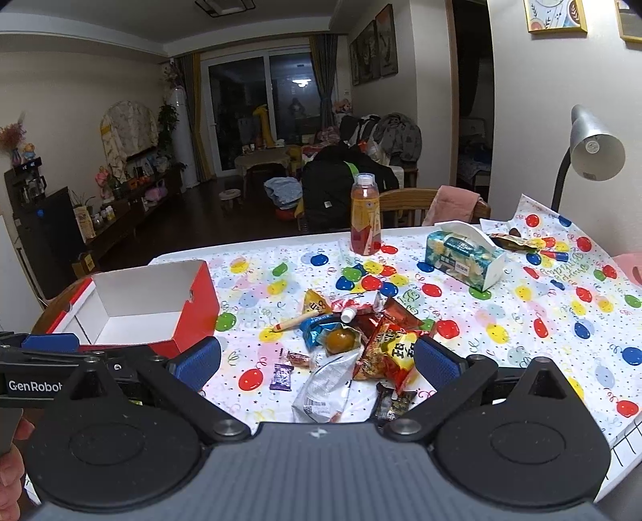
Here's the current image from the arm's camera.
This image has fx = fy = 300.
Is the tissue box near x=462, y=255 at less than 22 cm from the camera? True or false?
False
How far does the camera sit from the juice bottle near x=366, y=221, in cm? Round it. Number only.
65
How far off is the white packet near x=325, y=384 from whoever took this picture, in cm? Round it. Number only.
37
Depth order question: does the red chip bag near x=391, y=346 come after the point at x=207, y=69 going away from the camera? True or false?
False
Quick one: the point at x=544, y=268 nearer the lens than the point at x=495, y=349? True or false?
False
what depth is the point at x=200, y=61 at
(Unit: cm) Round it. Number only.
383
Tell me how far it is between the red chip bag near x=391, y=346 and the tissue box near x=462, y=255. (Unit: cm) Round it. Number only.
29
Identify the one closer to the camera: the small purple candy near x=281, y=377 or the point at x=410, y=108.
small purple candy near x=281, y=377
